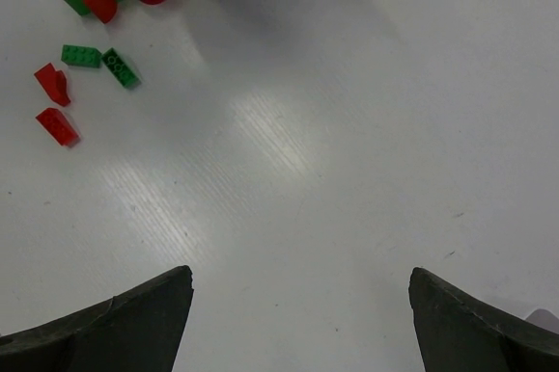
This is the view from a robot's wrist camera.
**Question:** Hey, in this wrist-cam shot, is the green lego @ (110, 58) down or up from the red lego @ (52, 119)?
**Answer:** Up

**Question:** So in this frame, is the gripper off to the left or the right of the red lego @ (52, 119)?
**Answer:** Right

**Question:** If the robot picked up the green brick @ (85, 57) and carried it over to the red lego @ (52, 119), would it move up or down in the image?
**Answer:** Down

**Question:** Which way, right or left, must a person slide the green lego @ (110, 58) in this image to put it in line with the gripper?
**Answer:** Right

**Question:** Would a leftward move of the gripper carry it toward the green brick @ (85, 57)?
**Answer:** Yes

